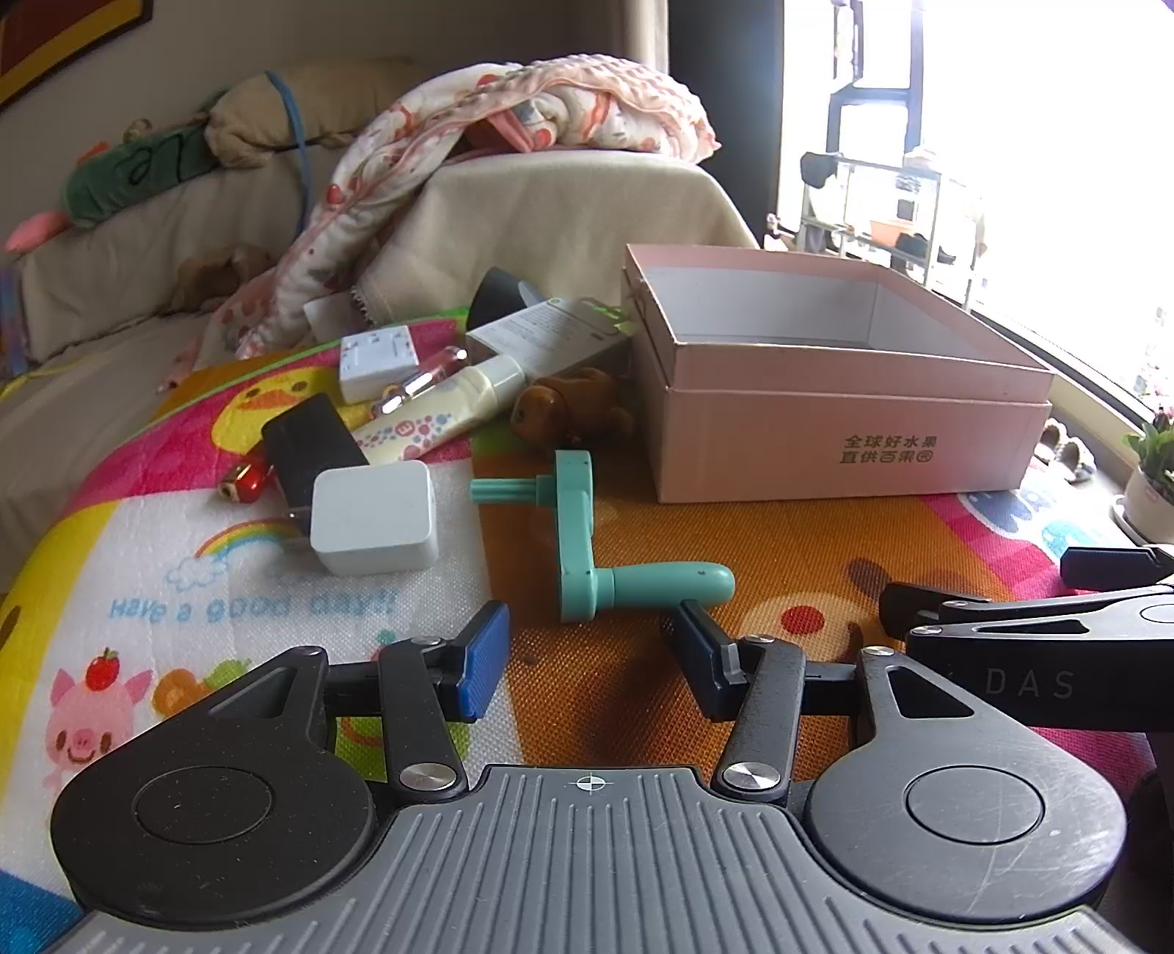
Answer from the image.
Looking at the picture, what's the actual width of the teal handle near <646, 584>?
1.4 centimeters

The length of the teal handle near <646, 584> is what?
4.4 centimeters

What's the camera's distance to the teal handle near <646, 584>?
16.6 centimeters

